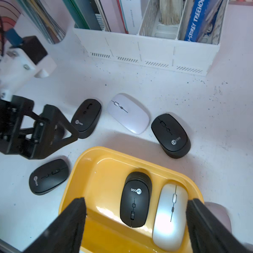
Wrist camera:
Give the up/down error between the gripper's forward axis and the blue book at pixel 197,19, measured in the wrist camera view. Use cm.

up by 13.8

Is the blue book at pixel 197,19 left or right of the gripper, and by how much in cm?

right by 11.0

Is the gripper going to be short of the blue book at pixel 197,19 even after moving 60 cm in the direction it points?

no

